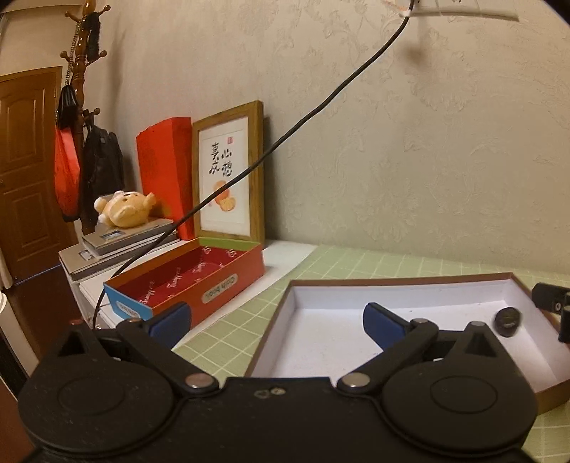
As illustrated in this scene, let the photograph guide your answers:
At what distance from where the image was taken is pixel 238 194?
62.5 centimetres

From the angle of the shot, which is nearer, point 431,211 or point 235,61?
point 431,211

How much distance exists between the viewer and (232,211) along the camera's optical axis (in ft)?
2.128

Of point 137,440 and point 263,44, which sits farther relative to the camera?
point 263,44

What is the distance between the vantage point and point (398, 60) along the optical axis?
0.381 metres

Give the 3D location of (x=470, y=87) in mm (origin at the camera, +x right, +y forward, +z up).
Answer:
(342, 322, 277)

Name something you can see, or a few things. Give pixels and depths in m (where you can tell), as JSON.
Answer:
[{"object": "black cable", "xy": [304, 120]}, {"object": "plush toy", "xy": [124, 208], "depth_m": 0.683}, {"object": "tall red box", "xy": [164, 171], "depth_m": 0.725}, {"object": "open red box", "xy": [185, 281]}]

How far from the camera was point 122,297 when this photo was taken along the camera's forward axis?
326 mm

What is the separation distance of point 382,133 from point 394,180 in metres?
0.095

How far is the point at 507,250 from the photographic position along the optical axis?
37.1 centimetres

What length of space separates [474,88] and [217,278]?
0.552 meters

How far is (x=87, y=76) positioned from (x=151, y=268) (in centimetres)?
183.2

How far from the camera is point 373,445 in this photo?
3.9cm

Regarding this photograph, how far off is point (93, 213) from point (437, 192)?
3.969 feet

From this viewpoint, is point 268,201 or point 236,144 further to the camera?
point 268,201

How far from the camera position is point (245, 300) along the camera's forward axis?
0.406m

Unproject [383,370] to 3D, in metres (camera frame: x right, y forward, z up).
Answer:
(0.028, 0.063, -0.036)

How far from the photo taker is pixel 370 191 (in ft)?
1.680
